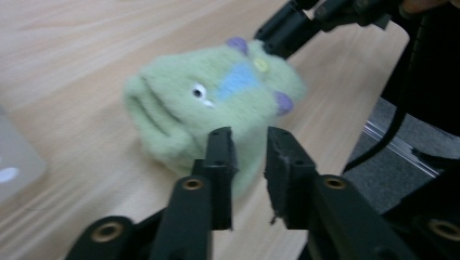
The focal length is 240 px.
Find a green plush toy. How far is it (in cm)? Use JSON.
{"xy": [203, 90], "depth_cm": 11.6}
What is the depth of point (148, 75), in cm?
10.7
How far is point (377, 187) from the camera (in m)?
0.962
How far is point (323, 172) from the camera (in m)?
0.175
